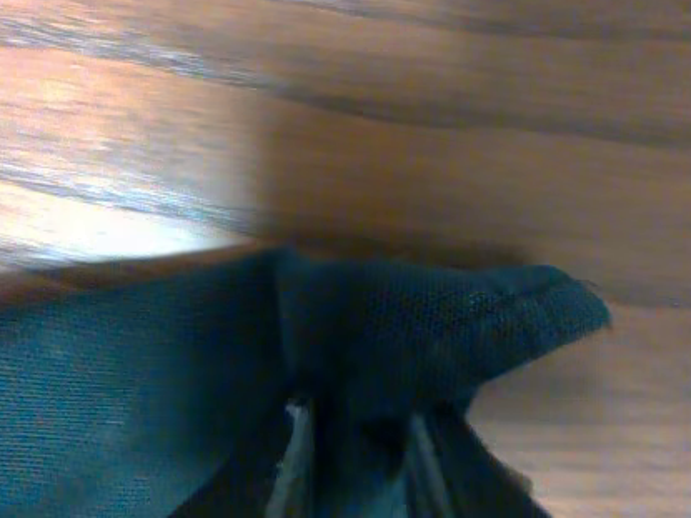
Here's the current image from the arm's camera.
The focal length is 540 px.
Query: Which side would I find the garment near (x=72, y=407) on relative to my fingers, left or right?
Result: Left.
